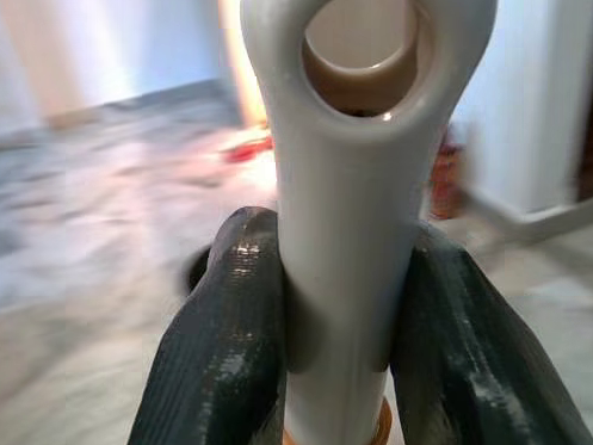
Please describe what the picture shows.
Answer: A gripper with two dark fingers holds a smooth white handle-like object with a hole at its upper end, against a blurred indoor background with a pale floor and light walls.
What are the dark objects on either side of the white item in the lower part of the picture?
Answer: The gripper's fingers
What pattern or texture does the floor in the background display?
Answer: The floor has a blurred, mottled pattern of pale and greyish patches resembling marble.
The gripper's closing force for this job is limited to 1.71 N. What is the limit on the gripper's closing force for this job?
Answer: 1.71 N
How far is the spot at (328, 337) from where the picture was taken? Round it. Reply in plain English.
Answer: The camera is 0.08 m from the spot at (328, 337).
